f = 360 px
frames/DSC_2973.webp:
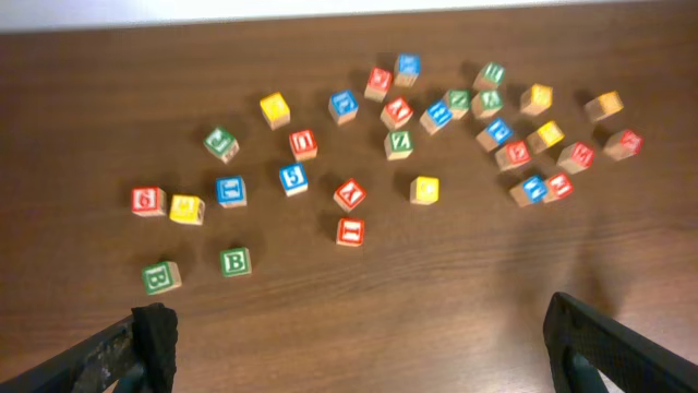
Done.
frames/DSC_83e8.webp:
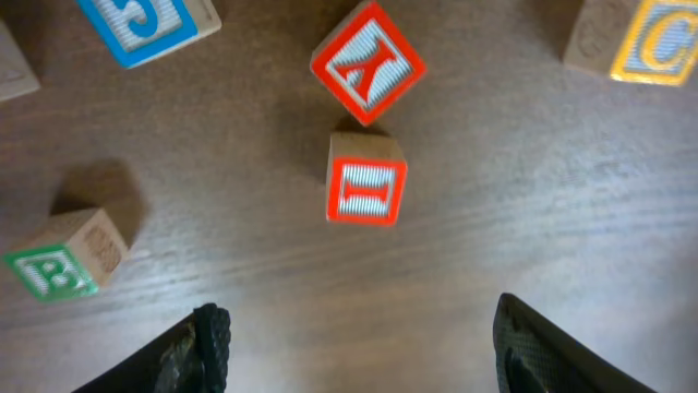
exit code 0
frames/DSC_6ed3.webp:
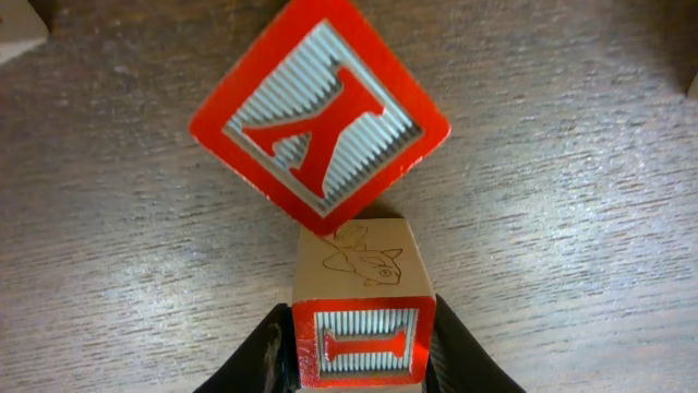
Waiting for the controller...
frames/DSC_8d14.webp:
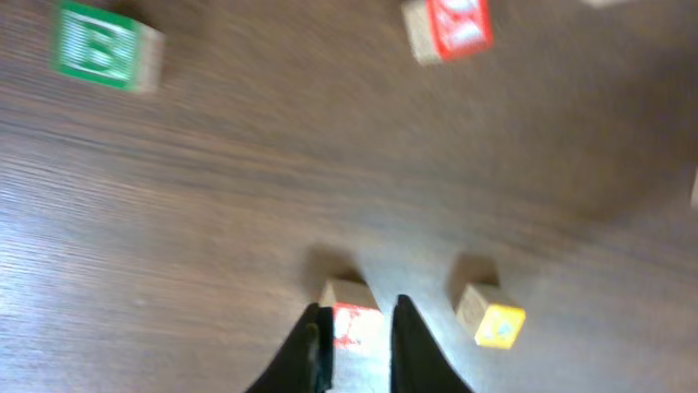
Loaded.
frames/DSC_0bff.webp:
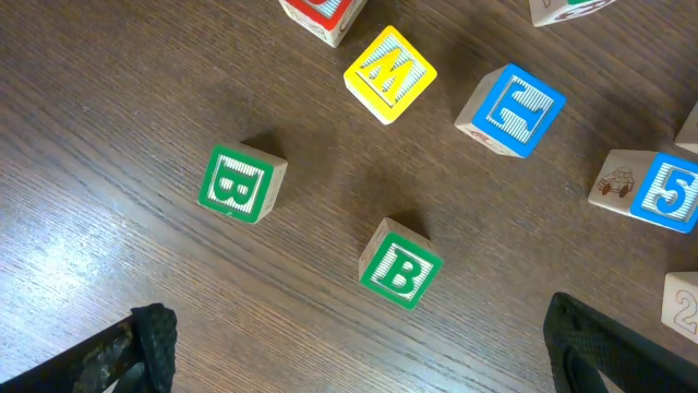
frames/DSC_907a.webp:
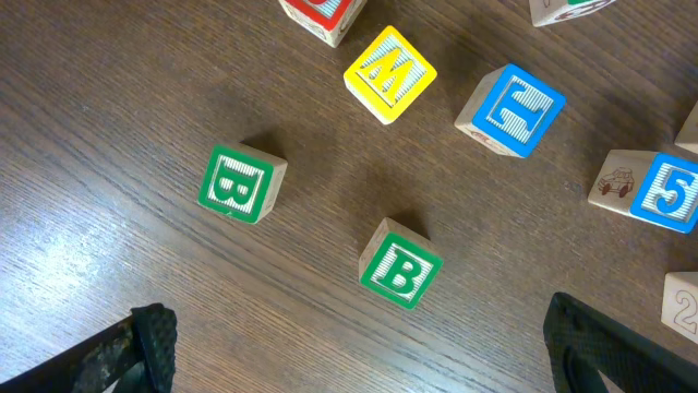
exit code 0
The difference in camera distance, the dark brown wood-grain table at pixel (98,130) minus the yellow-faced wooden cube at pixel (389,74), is 41 mm.
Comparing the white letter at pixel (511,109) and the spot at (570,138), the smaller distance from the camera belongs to the white letter at pixel (511,109).
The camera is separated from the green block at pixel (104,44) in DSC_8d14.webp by 150 mm.
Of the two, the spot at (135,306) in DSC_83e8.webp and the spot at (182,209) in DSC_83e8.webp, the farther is the spot at (135,306) in DSC_83e8.webp.
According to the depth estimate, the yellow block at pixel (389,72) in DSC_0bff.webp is 153 mm from the camera.
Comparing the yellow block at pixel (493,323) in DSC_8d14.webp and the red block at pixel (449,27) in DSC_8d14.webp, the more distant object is the yellow block.
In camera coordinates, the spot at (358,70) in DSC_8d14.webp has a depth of 203 mm.
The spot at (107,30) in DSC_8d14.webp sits 149 mm from the camera.
